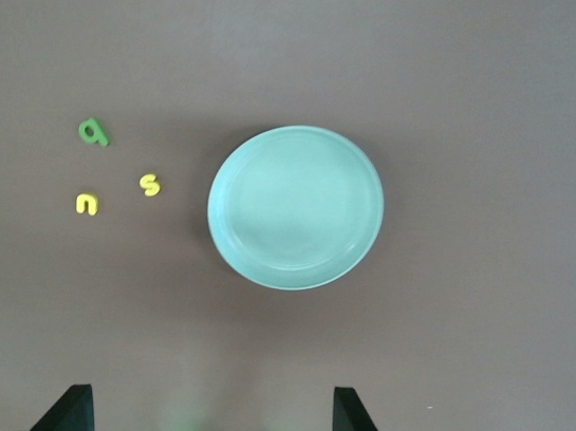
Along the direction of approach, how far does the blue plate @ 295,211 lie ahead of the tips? approx. 33.5 cm
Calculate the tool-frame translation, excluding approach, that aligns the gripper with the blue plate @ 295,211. right by 7.5 cm, then up by 6.4 cm
